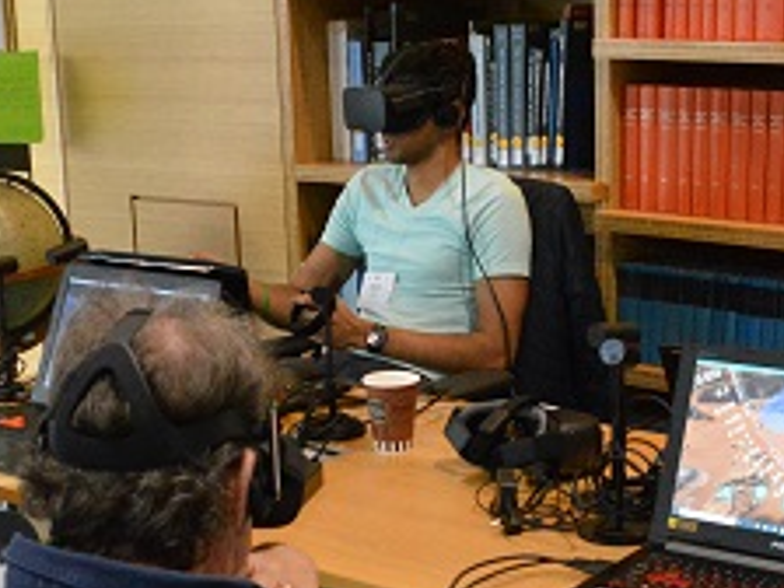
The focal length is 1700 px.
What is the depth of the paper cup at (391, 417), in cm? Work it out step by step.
Edges: (392, 369), (392, 454)
Real span: about 13.7 cm
Span in pixels = 454 - 369 = 85 px
Distance from the camera = focal length * real span / span in pixels = 1700 * 13.7 / 85 = 274.0 cm
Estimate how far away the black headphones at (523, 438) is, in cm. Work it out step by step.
Edges: (445, 430), (602, 445)
Real span: about 22.8 cm
Span in pixels = sqrt((602 - 445)^2 + (445 - 430)^2) = 158 px
Distance from the camera = focal length * real span / span in pixels = 1700 * 22.8 / 158 = 245.3 cm
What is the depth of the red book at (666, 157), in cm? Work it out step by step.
Edges: (666, 85), (664, 214)
Real span: about 27.2 cm
Span in pixels = sqrt((666 - 664)^2 + (214 - 85)^2) = 129 px
Distance from the camera = focal length * real span / span in pixels = 1700 * 27.2 / 129 = 358.4 cm
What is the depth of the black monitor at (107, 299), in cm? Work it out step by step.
Edges: (32, 383), (248, 285)
Real span: about 39.2 cm
Span in pixels = sqrt((248 - 32)^2 + (383 - 285)^2) = 237 px
Distance from the camera = focal length * real span / span in pixels = 1700 * 39.2 / 237 = 281.2 cm
